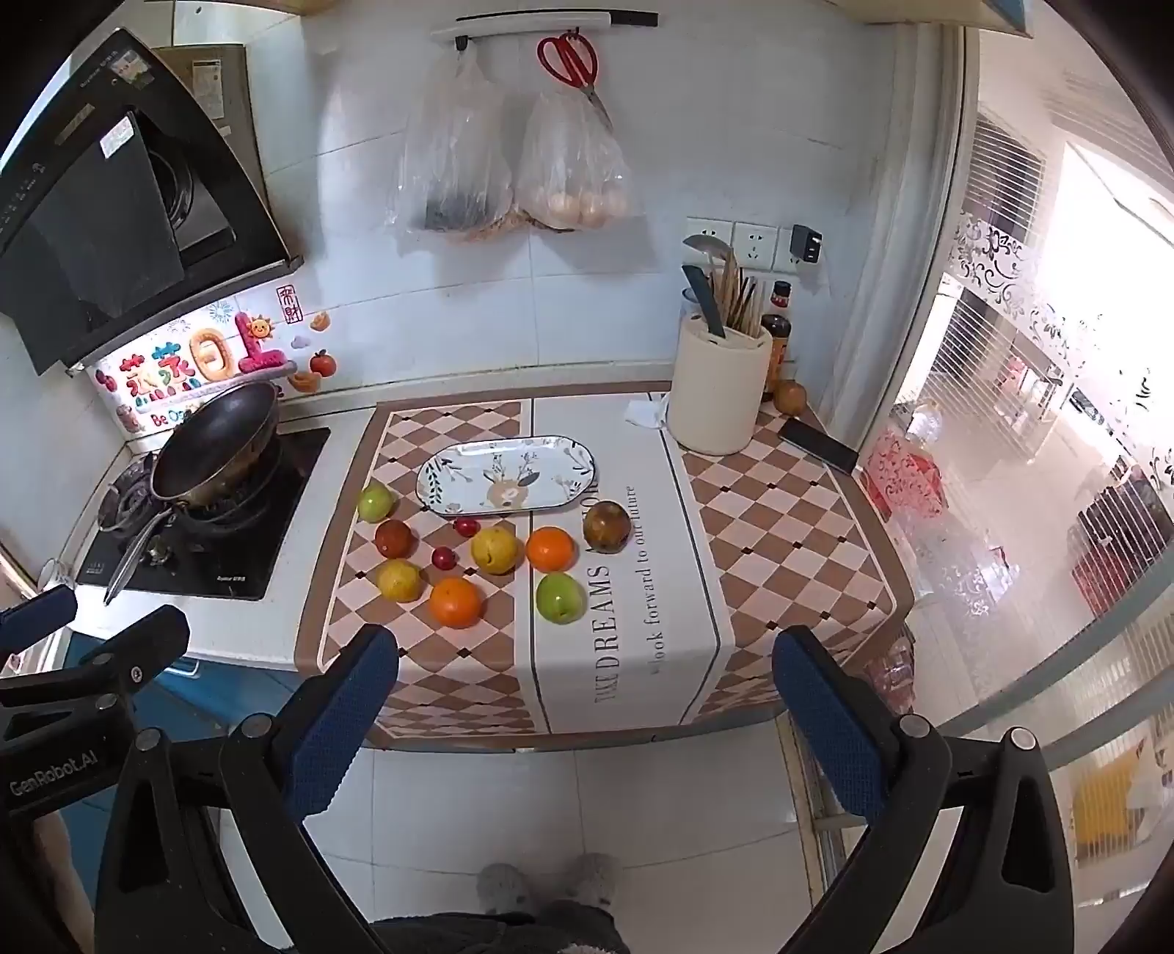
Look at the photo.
Q1. How wide must the gripper open to fit around the dark brown-green fruit? No need to be exact.
A1. 6 cm

Q2. Camera-wise, the phone or the dark brown-green fruit, which is closer?
A2. The dark brown-green fruit

Q3. In the real world, how long is the oval patterned plate? No need to be exact.
A3. 28 cm

